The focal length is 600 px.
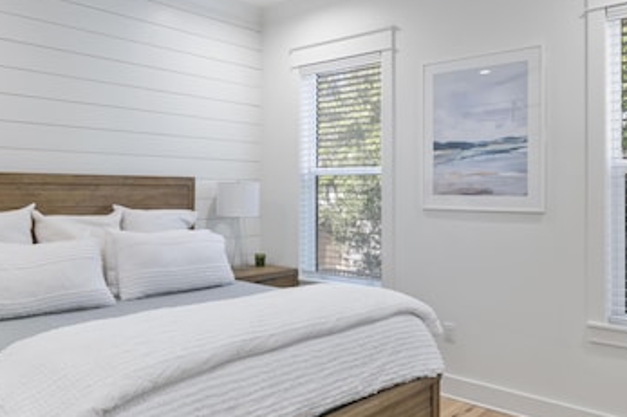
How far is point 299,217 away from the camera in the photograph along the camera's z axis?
15.6 ft

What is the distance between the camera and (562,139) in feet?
11.4

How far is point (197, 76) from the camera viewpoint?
4539 mm

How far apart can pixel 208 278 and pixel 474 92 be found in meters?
2.01

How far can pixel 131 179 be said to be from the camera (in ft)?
13.2

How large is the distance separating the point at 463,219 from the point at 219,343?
2.26 metres

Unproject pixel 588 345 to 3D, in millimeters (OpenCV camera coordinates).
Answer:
(1496, 746, 3423)

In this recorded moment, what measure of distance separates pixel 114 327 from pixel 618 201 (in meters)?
2.69

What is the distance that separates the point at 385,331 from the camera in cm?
275

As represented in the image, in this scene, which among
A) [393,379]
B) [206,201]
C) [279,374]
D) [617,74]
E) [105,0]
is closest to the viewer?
[279,374]

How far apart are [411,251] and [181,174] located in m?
1.76

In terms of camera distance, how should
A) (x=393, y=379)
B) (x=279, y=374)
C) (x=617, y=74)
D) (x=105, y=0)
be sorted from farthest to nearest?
(x=105, y=0)
(x=617, y=74)
(x=393, y=379)
(x=279, y=374)

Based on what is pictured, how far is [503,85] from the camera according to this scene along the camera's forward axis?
12.1 feet

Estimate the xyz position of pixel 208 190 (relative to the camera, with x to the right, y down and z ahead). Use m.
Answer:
(-0.82, -0.14, 4.64)

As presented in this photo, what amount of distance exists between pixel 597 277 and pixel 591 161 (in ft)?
2.06

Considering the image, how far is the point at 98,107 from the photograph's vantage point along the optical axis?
12.9 ft

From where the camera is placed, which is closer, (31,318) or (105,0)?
(31,318)

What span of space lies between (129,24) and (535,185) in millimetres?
2859

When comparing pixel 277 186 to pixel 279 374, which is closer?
pixel 279 374

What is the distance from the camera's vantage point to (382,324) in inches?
109

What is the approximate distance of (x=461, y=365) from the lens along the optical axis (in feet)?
12.9

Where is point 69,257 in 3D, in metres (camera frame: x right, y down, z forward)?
(-1.24, 0.25, 2.99)

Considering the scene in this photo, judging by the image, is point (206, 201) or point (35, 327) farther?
point (206, 201)
